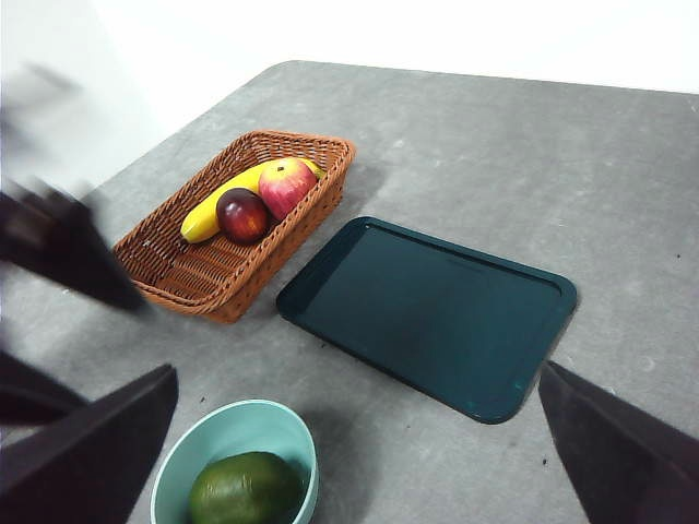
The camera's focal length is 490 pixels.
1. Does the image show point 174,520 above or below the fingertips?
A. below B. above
A
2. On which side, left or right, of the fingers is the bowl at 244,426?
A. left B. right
A
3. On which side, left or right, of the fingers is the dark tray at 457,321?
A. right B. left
A
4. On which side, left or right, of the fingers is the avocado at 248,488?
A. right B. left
B
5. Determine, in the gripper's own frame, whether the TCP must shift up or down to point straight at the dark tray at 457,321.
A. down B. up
A
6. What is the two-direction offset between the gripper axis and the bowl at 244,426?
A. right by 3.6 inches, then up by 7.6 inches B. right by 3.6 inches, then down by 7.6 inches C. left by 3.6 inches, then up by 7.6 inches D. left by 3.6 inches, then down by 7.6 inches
D
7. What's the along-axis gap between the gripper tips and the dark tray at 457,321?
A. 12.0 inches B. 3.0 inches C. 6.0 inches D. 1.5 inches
A
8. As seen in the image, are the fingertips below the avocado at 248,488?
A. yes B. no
B
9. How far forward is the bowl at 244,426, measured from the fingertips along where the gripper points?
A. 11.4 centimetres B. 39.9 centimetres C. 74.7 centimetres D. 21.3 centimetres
D
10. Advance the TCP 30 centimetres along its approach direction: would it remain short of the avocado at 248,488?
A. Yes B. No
B
